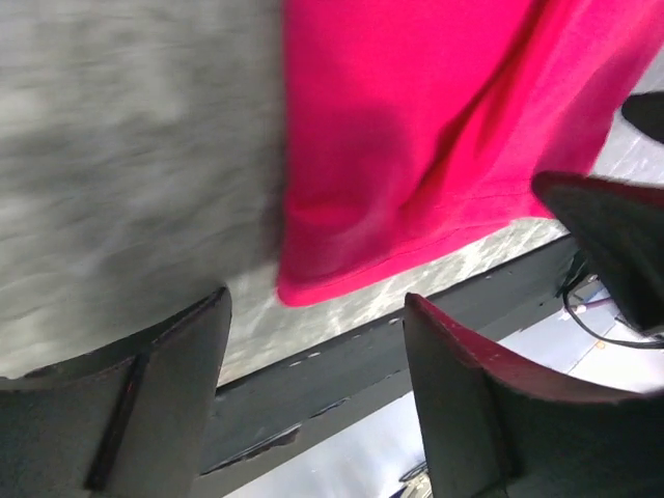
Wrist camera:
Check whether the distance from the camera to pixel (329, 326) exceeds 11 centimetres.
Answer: yes
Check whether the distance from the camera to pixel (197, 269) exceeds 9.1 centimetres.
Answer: yes
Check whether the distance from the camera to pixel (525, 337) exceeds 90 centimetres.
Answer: no
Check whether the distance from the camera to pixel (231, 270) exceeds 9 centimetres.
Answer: yes
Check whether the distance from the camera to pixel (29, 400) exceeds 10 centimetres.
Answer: no
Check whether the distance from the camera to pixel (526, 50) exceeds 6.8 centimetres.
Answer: yes
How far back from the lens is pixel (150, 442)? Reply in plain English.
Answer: The depth of pixel (150, 442) is 8.6 centimetres.
